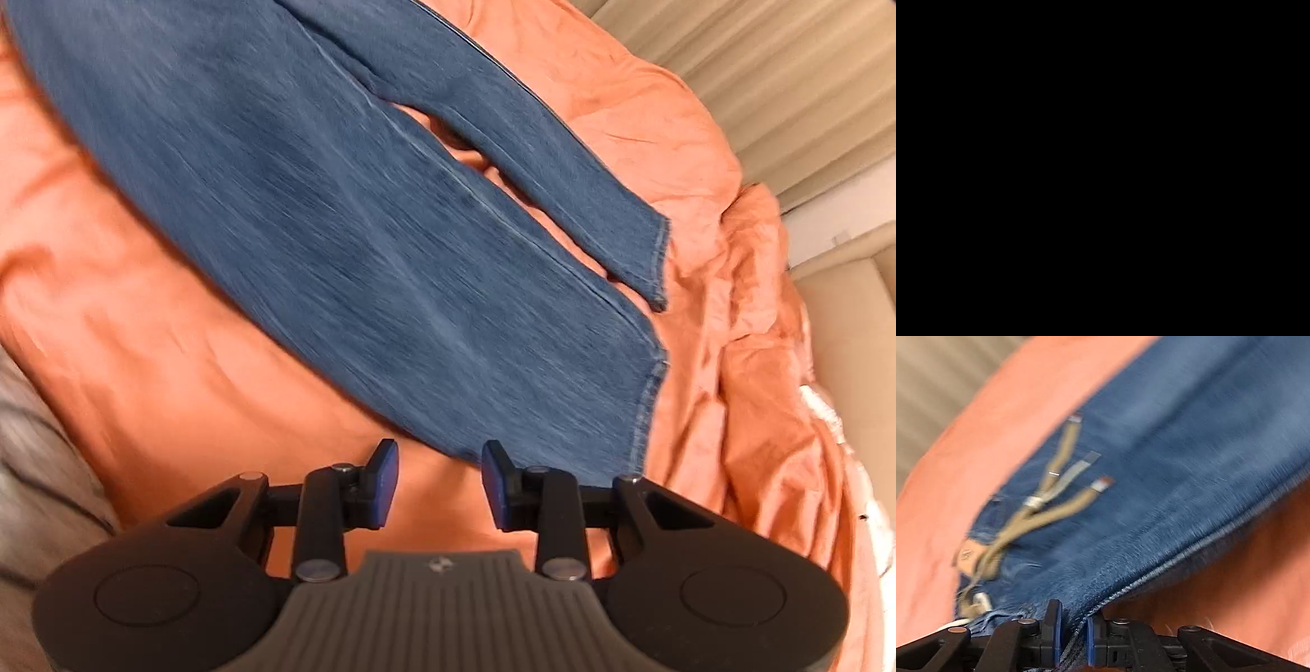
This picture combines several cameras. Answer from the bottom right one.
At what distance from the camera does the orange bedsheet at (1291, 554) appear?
0.233 m
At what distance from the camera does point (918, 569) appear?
0.513 m
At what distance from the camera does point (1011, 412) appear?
0.662 m
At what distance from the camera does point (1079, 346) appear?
0.675 m
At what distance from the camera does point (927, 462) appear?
0.902 m
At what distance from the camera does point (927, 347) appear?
1.213 m
